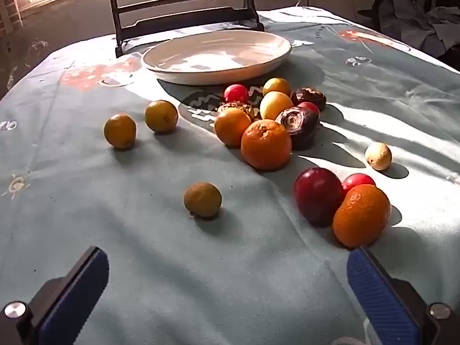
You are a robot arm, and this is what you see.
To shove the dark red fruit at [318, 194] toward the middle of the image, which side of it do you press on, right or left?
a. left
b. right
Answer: b. right
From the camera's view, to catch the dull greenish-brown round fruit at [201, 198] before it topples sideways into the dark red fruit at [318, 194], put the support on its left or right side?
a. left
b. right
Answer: b. right
